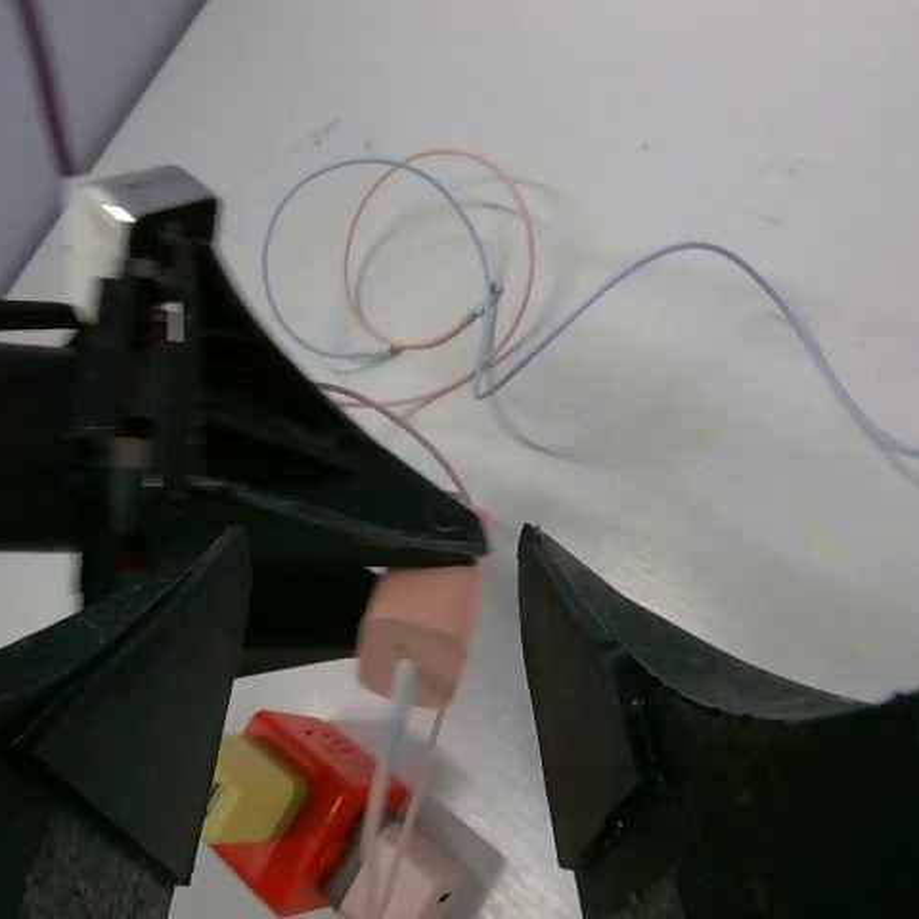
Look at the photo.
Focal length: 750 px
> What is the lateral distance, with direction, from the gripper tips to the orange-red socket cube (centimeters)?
4.2 centimetres left.
